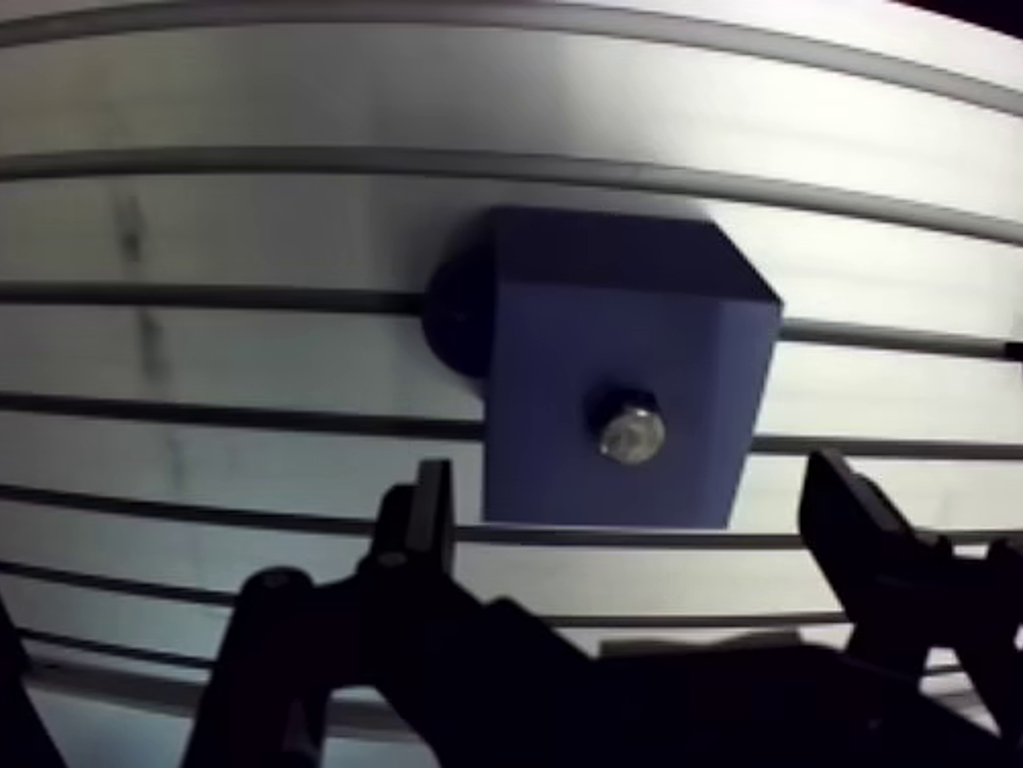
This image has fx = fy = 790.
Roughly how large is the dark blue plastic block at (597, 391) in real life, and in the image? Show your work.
Real size ≈ 9.7 cm
Edge pixels: (591, 524), (606, 212)
Size in pixels = √((606 - 591)² + (524 - 212)²) = 312 px
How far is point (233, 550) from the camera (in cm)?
32.5
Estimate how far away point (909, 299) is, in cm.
26.5
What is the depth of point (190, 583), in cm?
33.4
